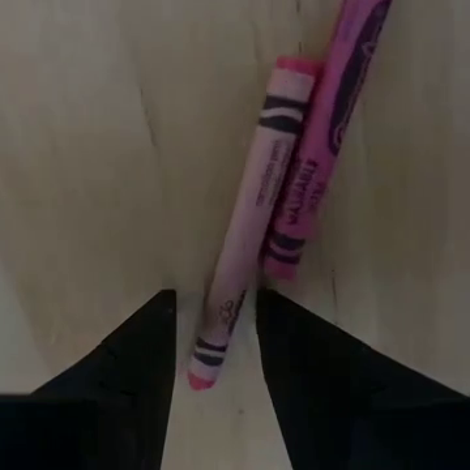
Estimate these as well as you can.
Question: Suppose a toss meant for the pale pink crayon at [246, 235] hit the magenta crayon at [323, 144] instead. Did it go wide to the left or right of the target, as seen by the camera?
Answer: right

Question: If the camera image were flipped horizontally, on which side of the magenta crayon at [323, 144] would the pale pink crayon at [246, 235] appear, right or left?
Answer: right

